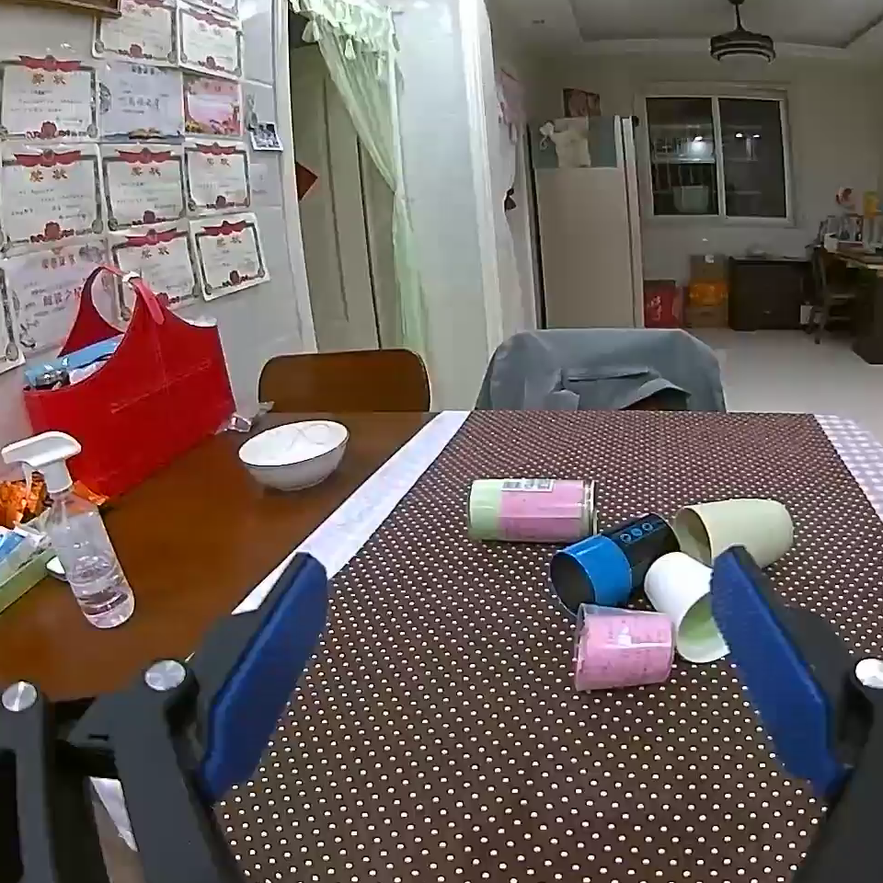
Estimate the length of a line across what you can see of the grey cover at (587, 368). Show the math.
True size ≈ 49.4 cm
Opposite edges: (488, 367), (720, 370)
Size in pixels = √((720 - 488)² + (370 - 367)²) = 232 px
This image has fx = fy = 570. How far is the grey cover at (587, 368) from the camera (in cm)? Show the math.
Depth = focal length × true size / size in pixels = 570 × 49.4 / 232 = 121.4 cm
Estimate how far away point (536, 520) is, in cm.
57.0
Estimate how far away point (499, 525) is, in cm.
57.9
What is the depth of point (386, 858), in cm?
25.5
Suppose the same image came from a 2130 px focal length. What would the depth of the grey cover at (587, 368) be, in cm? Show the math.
Depth = focal length × true size / size in pixels = 2130 × 49.4 / 232 = 453.5 cm
